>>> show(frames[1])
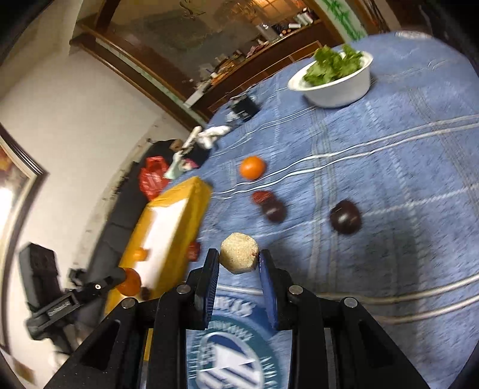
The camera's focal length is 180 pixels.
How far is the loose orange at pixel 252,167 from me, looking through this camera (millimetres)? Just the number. 249
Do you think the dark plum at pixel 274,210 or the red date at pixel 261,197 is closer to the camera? dark plum
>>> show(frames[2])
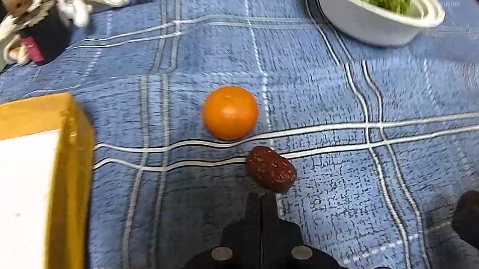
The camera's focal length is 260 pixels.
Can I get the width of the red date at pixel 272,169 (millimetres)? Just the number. 21
